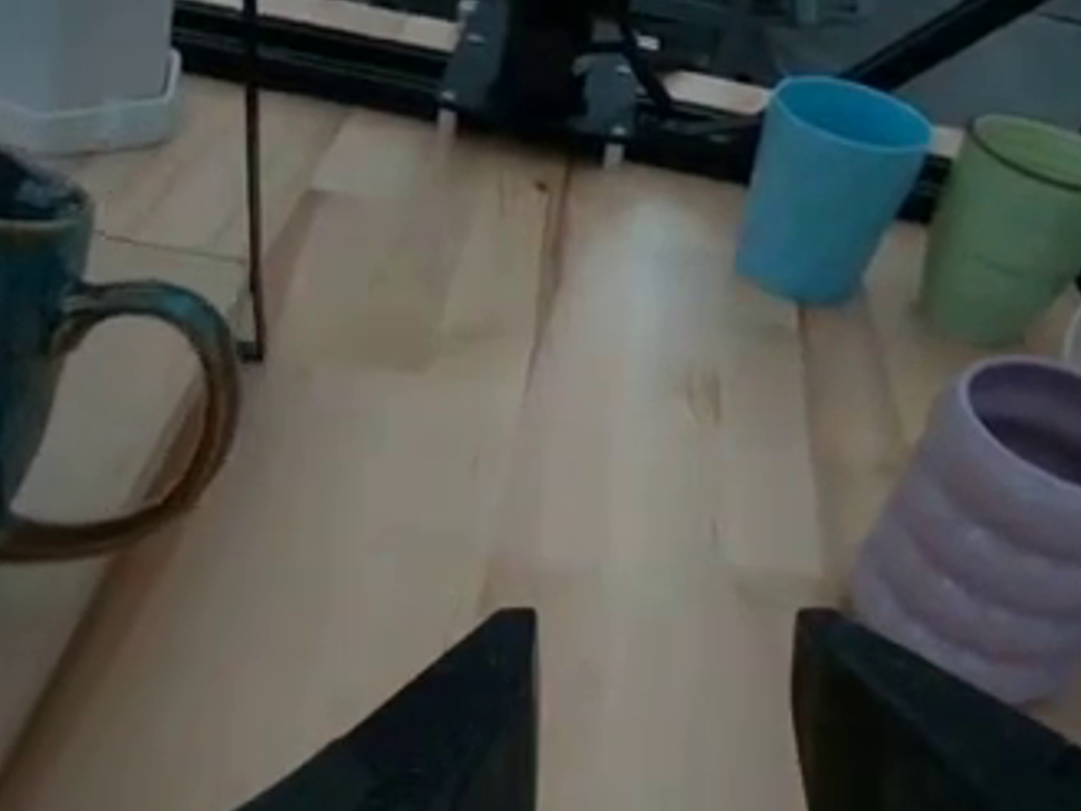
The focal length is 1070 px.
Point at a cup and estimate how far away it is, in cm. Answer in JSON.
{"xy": [865, 172], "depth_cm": 54.7}
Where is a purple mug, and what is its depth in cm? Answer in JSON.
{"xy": [1043, 494], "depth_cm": 33.0}
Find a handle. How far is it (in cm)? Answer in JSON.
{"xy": [34, 540], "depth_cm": 26.4}
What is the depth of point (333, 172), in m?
0.61
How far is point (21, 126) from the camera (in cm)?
55.6
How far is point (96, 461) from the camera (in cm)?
34.3
